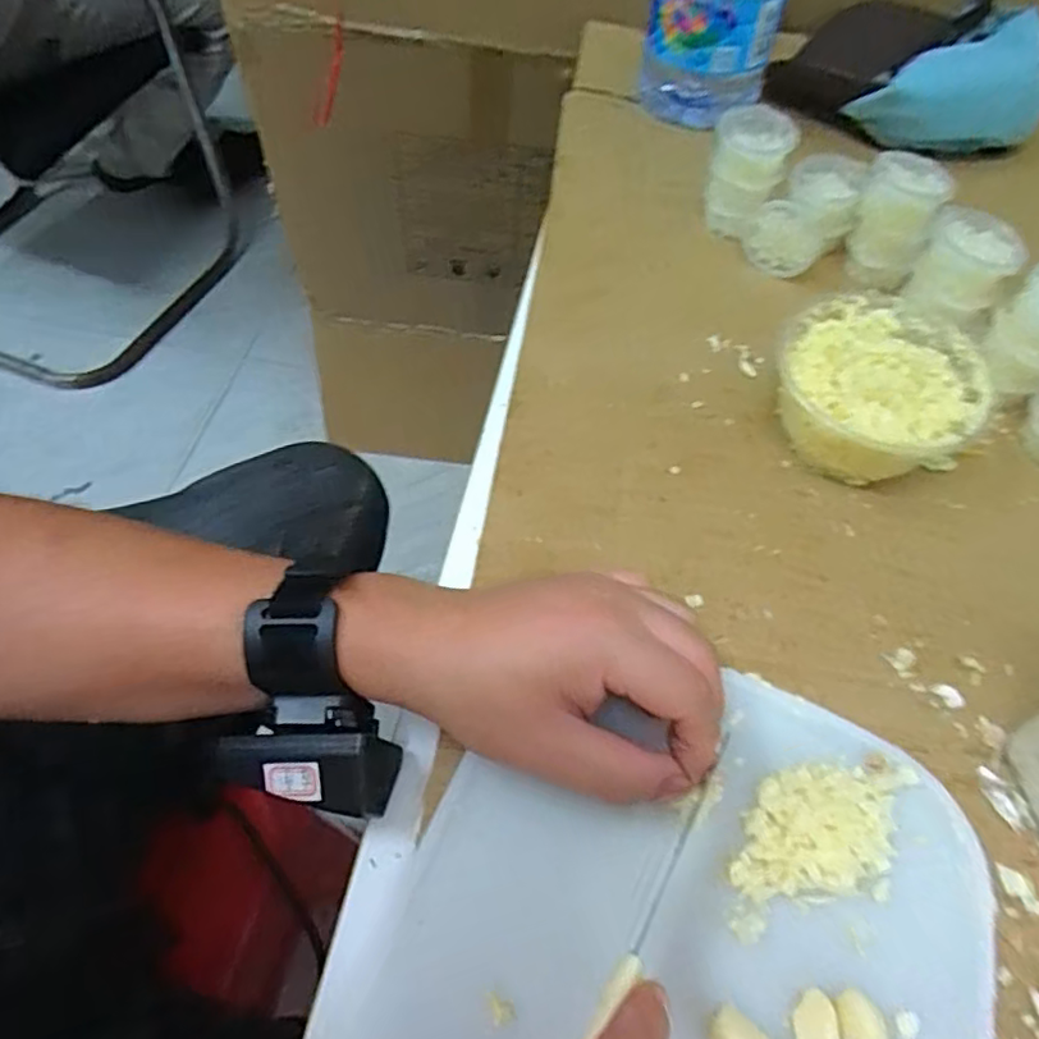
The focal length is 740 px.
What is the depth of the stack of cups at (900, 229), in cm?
47.9
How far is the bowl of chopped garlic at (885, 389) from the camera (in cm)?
40.0
